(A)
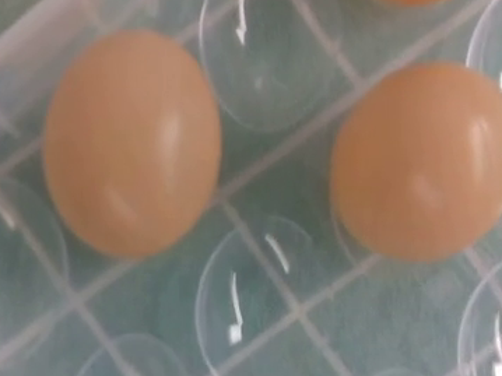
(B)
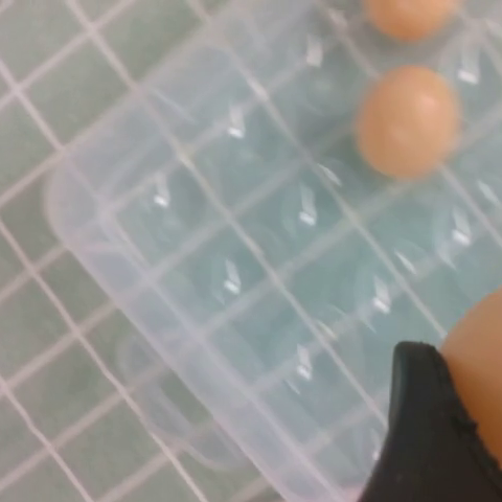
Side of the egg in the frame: right.
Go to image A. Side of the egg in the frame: left.
